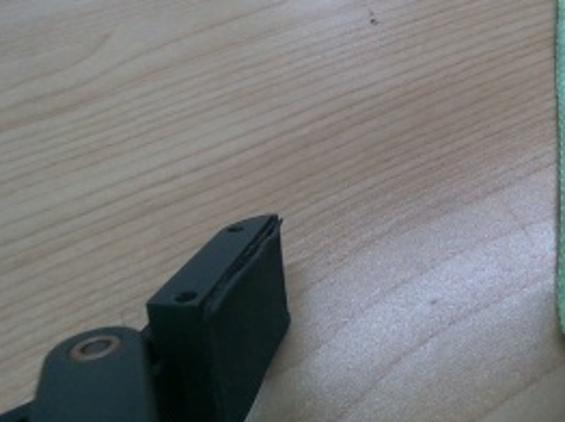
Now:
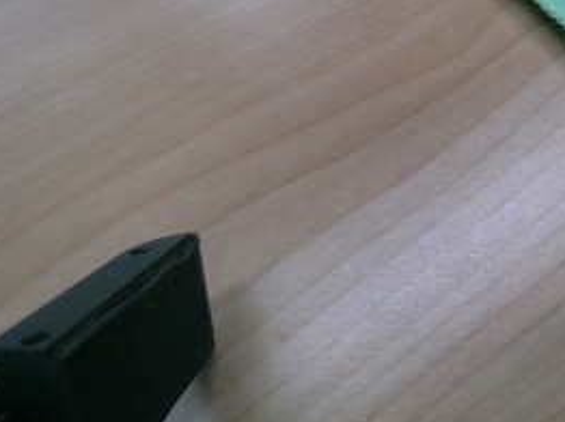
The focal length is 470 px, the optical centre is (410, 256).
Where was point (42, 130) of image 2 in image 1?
[354, 155]
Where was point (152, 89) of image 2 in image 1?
[458, 130]
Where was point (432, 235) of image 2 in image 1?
out of view
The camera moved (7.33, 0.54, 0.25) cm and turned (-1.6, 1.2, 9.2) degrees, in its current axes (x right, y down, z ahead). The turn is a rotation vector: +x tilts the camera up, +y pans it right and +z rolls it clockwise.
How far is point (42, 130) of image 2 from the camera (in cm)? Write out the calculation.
Same point in image 1: (354, 155)
Lens distortion: small
Corrected for the turn = (354, 155) rotated by (1.6, -1.2, -9.2) degrees = (327, 152)
Disparity in x = 327 - 42 = 285 px
Pixels from centre = 327 - 410 = -83 px
Depth = (focal length × move right - pixels from centre × move ahead) / disparity = (470 × 7.33 - (-83) × 0.25) / 285 = (3445.1 - (-20.75)) / 285 = 3465.85 / 285 = 12.2 cm
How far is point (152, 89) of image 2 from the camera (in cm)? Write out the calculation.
Same point in image 1: (458, 130)
Lens distortion: small
Corrected for the turn = (458, 130) rotated by (1.6, -1.2, -9.2) degrees = (427, 111)
Disparity in x = 427 - 152 = 275 px
Pixels from centre = 427 - 410 = 17 px
Depth = (focal length × move right - pixels from centre × move ahead) / disparity = (470 × 7.33 - 17 × 0.25) / 275 = (3445.1 - 4.25) / 275 = 3440.85 / 275 = 12.5 cm
